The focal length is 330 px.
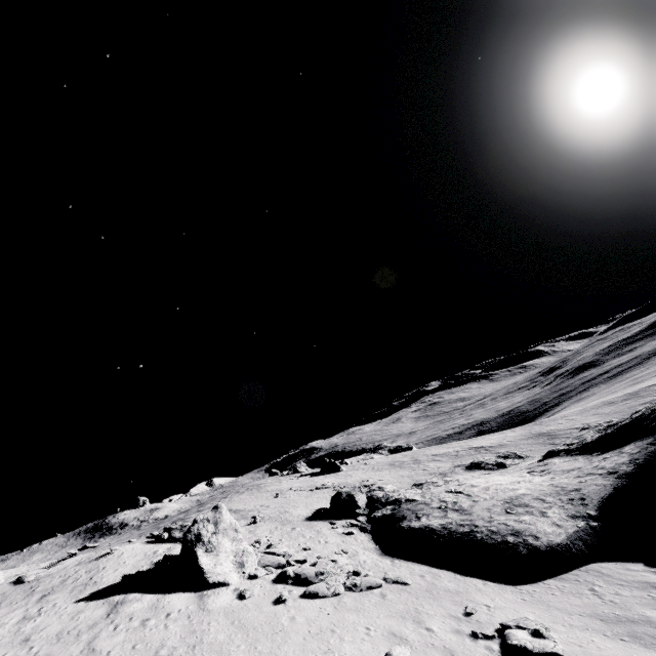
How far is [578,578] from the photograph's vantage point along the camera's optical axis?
1307cm

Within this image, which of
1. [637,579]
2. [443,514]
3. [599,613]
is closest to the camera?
[599,613]

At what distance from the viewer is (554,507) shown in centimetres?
1734

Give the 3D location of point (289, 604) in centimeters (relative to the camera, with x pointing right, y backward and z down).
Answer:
(-149, -1274, 1073)

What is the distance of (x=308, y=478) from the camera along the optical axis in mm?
55969

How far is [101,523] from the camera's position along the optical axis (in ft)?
245

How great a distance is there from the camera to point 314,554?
60.0ft

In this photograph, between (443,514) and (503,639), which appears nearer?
(503,639)

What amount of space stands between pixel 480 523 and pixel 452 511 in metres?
2.37

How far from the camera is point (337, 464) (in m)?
58.7

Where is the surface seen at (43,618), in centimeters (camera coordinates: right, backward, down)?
(-1089, -1255, 1112)

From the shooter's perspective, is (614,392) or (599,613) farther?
(614,392)

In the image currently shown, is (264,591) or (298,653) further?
(264,591)

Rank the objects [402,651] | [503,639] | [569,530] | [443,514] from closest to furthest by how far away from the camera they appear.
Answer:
[402,651], [503,639], [569,530], [443,514]

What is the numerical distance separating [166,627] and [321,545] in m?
10.1

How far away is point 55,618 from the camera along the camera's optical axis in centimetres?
1247

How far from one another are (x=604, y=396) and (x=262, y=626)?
91.7m

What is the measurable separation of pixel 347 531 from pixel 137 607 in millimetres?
13066

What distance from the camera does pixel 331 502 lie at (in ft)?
92.8

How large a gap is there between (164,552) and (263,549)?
220 inches

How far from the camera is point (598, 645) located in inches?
355

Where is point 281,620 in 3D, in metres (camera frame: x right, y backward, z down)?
(-1.65, -11.60, 10.35)

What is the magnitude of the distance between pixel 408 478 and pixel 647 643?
3426cm
